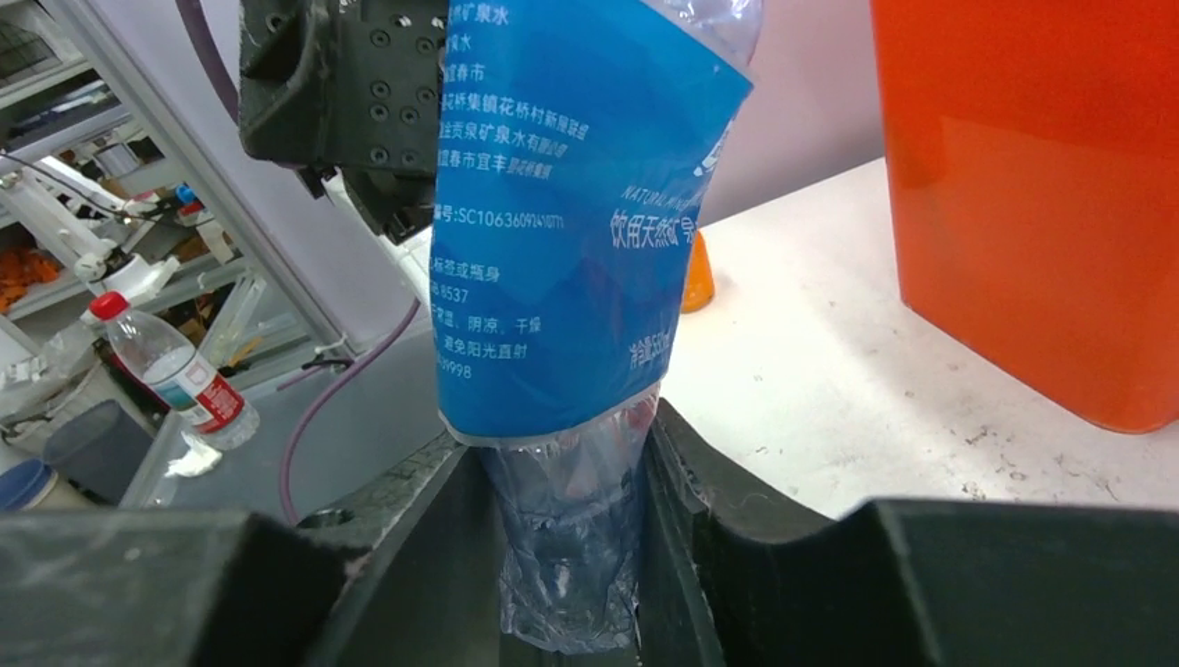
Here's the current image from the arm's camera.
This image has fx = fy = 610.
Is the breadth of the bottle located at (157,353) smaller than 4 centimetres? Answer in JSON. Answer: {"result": false}
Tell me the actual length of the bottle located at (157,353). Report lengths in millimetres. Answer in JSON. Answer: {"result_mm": 228}
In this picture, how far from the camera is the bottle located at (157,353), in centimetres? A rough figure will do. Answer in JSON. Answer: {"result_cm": 68}
